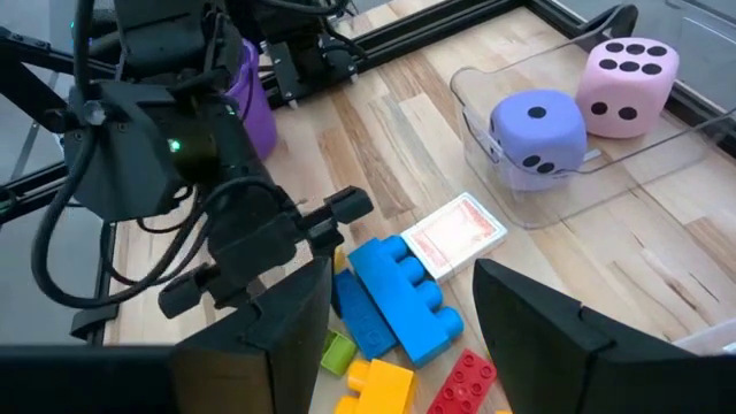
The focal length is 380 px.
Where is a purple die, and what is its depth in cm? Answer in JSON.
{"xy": [537, 122], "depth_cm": 36.3}
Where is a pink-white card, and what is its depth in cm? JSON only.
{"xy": [461, 230], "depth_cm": 39.2}
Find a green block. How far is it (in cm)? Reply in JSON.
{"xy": [338, 351], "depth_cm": 35.0}
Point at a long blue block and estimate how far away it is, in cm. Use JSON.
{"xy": [407, 297], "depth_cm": 35.3}
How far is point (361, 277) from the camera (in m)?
0.38
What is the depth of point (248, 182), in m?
0.27
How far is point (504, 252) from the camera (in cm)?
38.7
